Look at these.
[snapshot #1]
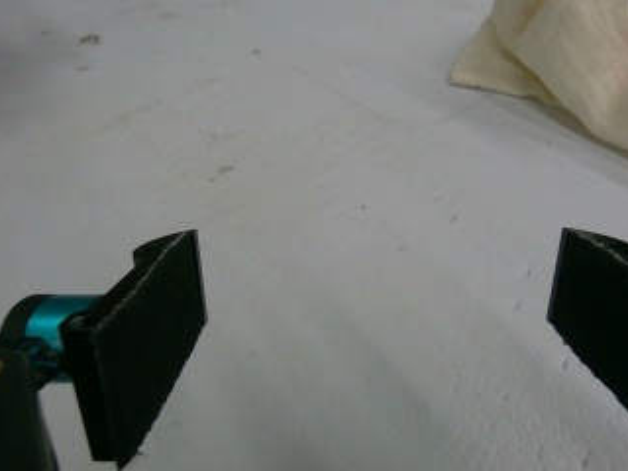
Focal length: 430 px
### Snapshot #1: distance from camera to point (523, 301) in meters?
0.170 m

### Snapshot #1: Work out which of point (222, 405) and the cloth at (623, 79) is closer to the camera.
point (222, 405)

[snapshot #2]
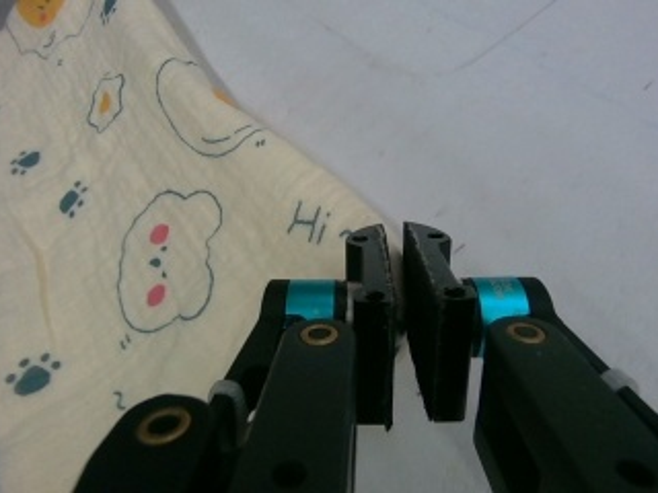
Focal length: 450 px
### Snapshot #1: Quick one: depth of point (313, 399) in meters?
0.151 m

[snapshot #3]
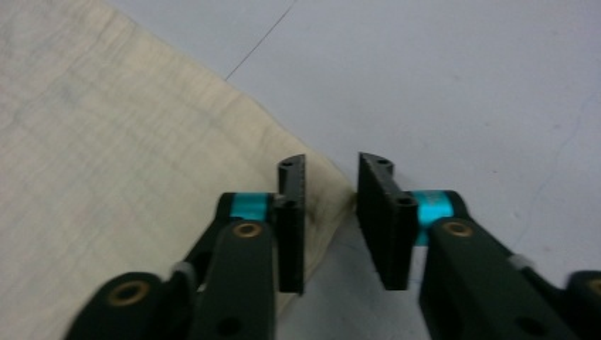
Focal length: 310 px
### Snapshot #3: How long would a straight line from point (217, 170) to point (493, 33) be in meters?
0.129 m

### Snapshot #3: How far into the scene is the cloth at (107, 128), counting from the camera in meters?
0.141 m

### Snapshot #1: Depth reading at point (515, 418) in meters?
0.140 m

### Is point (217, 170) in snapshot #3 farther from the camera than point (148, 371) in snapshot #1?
yes

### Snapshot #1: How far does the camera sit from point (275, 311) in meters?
0.177 m

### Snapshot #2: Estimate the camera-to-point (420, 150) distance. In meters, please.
0.162 m

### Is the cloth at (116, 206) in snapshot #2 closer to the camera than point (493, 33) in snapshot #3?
no

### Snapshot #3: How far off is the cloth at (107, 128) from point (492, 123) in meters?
0.163 m

